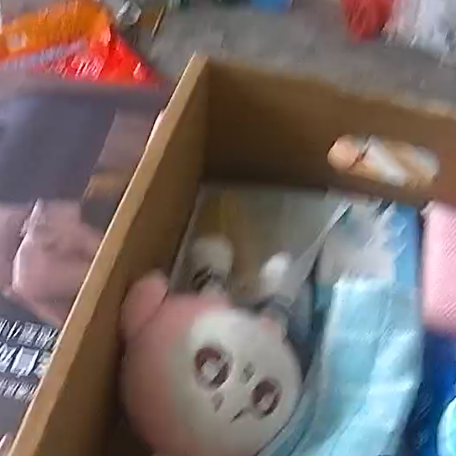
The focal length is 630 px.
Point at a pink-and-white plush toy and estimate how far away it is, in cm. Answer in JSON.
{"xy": [212, 379], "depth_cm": 29.4}
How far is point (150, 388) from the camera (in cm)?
30.2
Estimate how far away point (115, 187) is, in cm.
53.5
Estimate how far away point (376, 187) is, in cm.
43.1
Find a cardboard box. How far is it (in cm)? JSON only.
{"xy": [230, 122], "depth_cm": 42.2}
